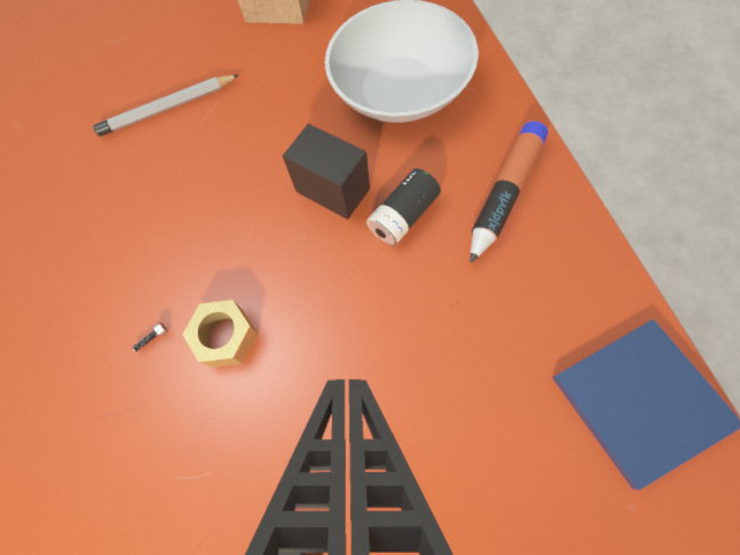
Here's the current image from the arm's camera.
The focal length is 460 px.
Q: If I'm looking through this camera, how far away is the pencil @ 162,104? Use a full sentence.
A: The distance between the camera and the pencil @ 162,104 comes out to 371 millimetres.
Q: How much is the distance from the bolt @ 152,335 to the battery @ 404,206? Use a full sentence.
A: The bolt @ 152,335 and the battery @ 404,206 are 192 millimetres apart.
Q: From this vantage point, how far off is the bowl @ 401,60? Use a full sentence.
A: From where the picture was taken, the bowl @ 401,60 is about 378 millimetres away.
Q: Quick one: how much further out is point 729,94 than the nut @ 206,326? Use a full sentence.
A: The distance from the camera to point 729,94 minus the distance to the nut @ 206,326 comes out to 828 millimetres.
